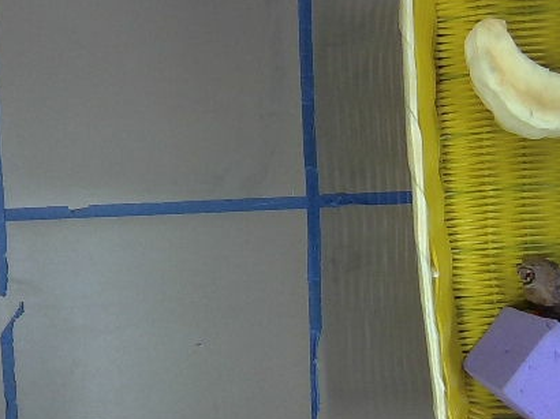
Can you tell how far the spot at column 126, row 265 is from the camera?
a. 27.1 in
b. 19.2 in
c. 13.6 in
b
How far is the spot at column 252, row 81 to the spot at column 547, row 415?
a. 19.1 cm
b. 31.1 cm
b
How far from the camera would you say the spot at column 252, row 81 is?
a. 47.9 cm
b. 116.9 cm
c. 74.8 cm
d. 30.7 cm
a
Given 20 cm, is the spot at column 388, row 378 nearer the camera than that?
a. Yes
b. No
b
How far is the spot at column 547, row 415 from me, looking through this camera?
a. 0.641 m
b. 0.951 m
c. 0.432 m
c
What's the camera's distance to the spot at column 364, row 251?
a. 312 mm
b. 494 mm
b
